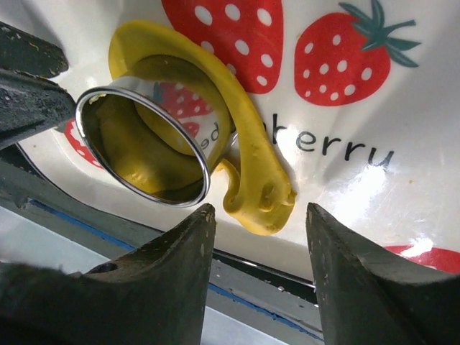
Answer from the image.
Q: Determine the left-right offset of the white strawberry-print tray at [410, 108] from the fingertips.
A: 5.3 cm right to line up with the white strawberry-print tray at [410, 108].
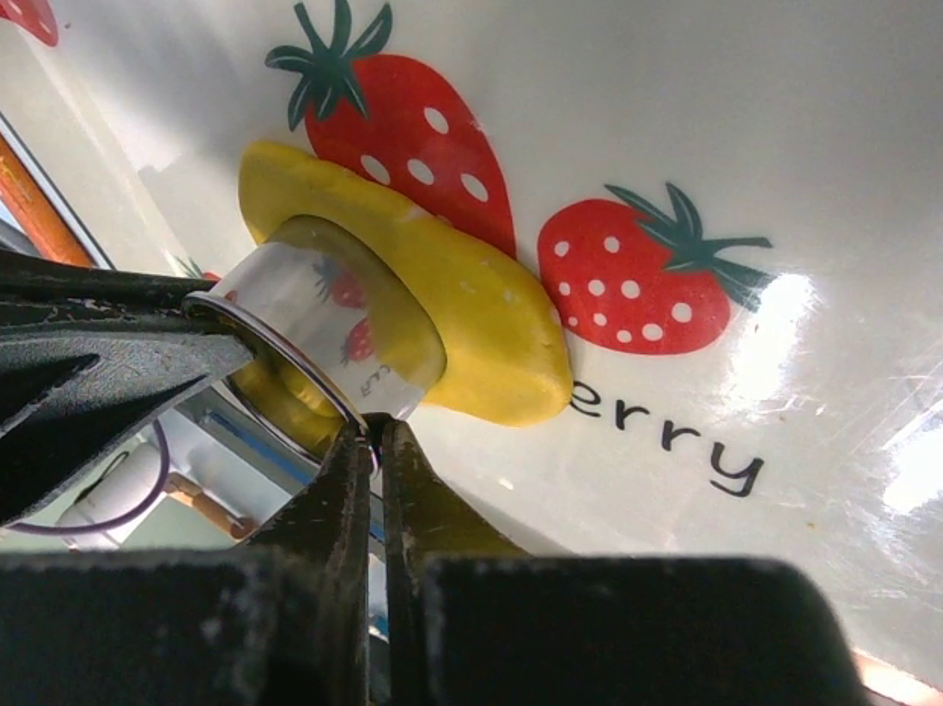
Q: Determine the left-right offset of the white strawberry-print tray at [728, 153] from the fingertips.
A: 4.2 cm right to line up with the white strawberry-print tray at [728, 153].
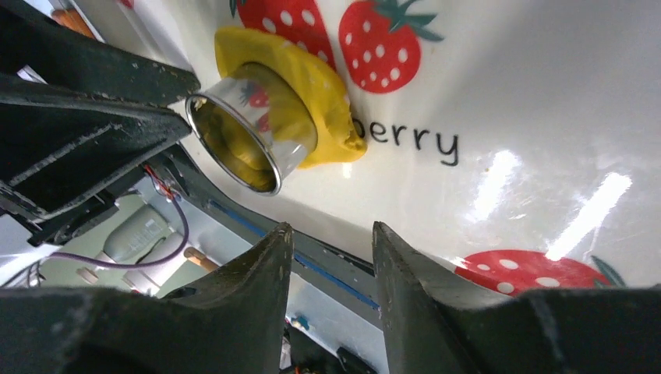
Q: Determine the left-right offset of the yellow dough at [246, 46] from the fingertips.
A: 3.9 cm left to line up with the yellow dough at [246, 46].
